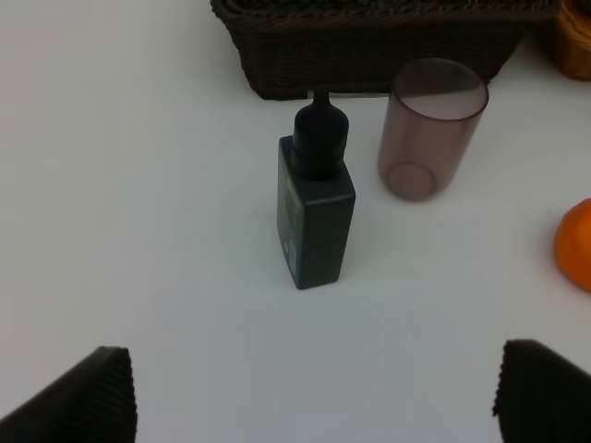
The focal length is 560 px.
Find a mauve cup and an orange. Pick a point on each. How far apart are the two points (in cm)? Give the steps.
Mauve cup: at (438, 101), depth ~ 41.4 cm
Orange: at (573, 234), depth ~ 40.4 cm
Offset across the image ~ 13.5 cm
Depth offset = 41.4 - 40.4 = 1.0 cm
Total distance = sqrt(offset across the image**2 + depth offset**2) = sqrt(13.5**2 + 1.0**2) = 13.5 cm
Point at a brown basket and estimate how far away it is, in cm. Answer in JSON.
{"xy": [300, 46], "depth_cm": 46.6}
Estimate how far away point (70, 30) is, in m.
0.579
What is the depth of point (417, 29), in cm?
46.2
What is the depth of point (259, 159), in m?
0.487
